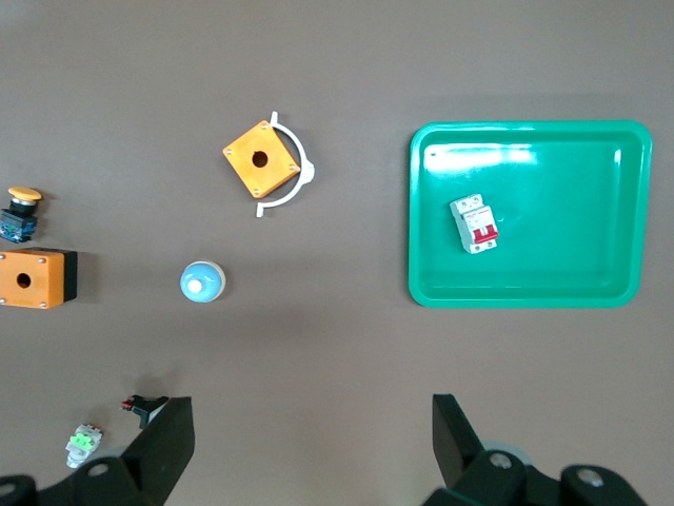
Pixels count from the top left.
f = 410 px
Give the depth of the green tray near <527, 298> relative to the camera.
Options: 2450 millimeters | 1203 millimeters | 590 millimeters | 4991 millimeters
590 millimeters
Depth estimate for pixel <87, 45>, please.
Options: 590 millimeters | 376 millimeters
590 millimeters
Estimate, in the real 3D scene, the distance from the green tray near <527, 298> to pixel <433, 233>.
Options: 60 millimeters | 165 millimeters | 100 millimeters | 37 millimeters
165 millimeters
